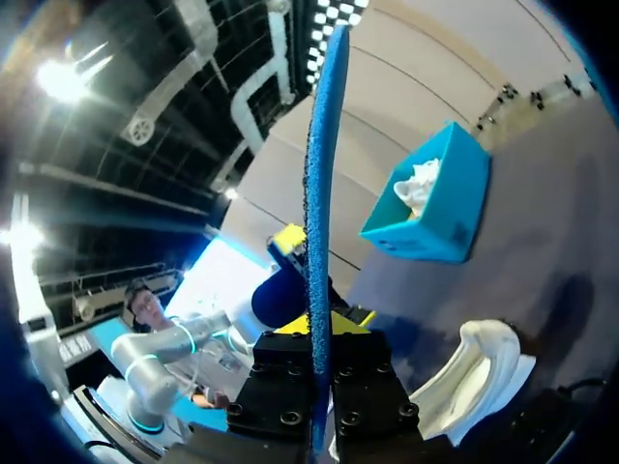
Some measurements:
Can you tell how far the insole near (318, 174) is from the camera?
0.06 metres
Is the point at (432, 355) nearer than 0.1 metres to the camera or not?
no
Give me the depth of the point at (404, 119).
1.84 metres
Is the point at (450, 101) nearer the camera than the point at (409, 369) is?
no
